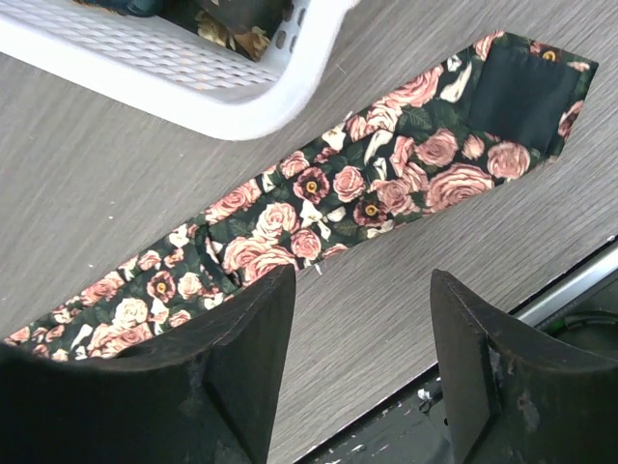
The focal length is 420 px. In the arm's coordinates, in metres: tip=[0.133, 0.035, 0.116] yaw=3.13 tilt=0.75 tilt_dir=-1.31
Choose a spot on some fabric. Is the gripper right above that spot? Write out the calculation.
Fabric: at (404, 161)
Where the gripper would land: (408, 230)
Error right in the image ~ -0.002 m
Error up in the image ~ 0.042 m
Image right, in the arm's axes = (cos(yaw), sin(yaw)) = (cos(3.13), sin(3.13)) = (-1.000, 0.012)
Image up, in the arm's axes = (-sin(yaw), cos(yaw)) = (-0.012, -1.000)
Move = error right * image right + error up * image up = -0.002 * (-1.000, 0.012) + 0.042 * (-0.012, -1.000) = (0.001, -0.042) m
New position = tip + move = (0.133, 0.035) + (0.001, -0.042) = (0.134, -0.007) m
Distance to move = sqrt(0.001**2 + (-0.042)**2) = 0.042 m
Lined up (within 0.02 m)? 0.042 >= 0.02, so no
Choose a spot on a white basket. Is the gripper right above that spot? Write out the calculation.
White basket: at (139, 60)
Where the gripper would land: (408, 230)
Error right in the image ~ -0.104 m
Error up in the image ~ 0.085 m
Image right, in the arm's axes = (cos(yaw), sin(yaw)) = (cos(3.13), sin(3.13)) = (-1.000, 0.012)
Image up, in the arm's axes = (-sin(yaw), cos(yaw)) = (-0.012, -1.000)
Move = error right * image right + error up * image up = -0.104 * (-1.000, 0.012) + 0.085 * (-0.012, -1.000) = (0.103, -0.086) m
New position = tip + move = (0.133, 0.035) + (0.103, -0.086) = (0.236, -0.051) m
Distance to move = sqrt(0.103**2 + (-0.086)**2) = 0.134 m
Lined up (within 0.02 m)? 0.134 >= 0.02, so no
